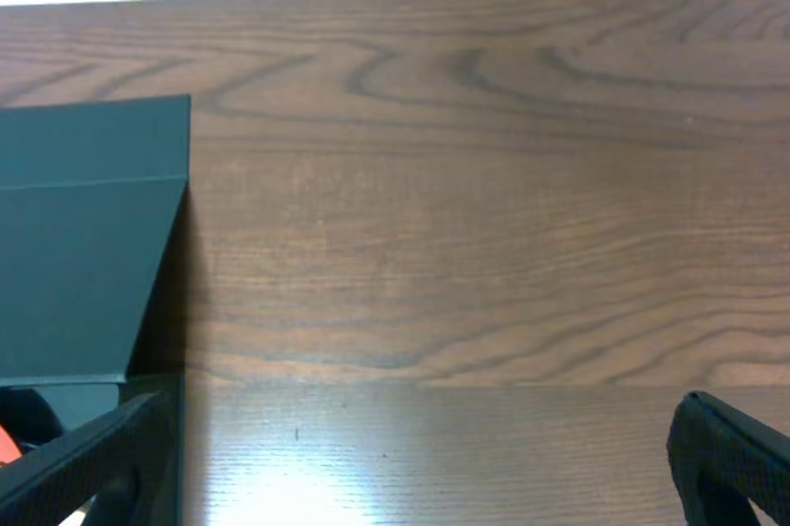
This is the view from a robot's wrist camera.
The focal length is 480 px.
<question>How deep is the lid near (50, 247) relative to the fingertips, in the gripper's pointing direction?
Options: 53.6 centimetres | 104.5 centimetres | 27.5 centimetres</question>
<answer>27.5 centimetres</answer>
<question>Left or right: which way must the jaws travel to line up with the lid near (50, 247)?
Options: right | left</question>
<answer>left</answer>
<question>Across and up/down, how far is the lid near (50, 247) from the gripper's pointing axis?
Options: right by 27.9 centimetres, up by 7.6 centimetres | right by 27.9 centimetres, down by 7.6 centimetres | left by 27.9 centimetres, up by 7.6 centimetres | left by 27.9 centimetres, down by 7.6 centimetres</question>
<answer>left by 27.9 centimetres, down by 7.6 centimetres</answer>
